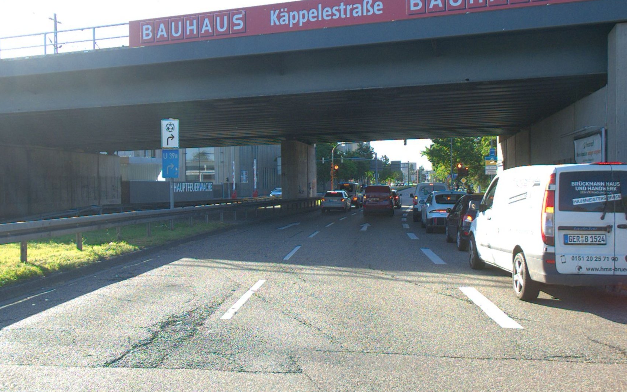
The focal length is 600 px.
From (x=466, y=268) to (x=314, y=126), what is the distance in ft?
92.3

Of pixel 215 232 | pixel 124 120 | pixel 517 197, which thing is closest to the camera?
pixel 517 197

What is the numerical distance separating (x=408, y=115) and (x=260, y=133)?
15.3 m

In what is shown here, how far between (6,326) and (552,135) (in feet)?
85.8

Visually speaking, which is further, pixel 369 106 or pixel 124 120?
pixel 124 120

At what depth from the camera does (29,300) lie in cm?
771

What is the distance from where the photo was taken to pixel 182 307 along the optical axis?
7.28 metres

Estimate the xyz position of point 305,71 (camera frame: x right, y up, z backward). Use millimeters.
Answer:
(-316, 4645, -23432)

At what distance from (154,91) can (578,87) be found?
57.3ft

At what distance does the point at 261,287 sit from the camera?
341 inches

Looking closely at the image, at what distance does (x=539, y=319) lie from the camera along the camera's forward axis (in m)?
6.87

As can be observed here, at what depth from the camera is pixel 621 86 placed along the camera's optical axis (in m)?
18.2

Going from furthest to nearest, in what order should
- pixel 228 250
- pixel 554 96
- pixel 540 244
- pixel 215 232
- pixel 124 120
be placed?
pixel 124 120 > pixel 554 96 > pixel 215 232 > pixel 228 250 > pixel 540 244

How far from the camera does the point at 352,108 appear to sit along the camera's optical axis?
29455mm

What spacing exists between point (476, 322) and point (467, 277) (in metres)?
3.39

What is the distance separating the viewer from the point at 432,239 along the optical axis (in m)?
16.8

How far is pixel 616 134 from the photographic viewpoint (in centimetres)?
1827

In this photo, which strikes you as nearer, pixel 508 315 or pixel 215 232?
pixel 508 315

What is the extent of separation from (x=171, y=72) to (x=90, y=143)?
27.1 meters

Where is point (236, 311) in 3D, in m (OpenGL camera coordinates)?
(-0.92, -1.31, -7.12)

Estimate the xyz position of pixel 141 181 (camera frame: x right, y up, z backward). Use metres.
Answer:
(-18.17, 1.42, -63.04)

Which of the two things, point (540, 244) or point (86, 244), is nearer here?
point (540, 244)

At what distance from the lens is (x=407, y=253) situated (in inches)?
527
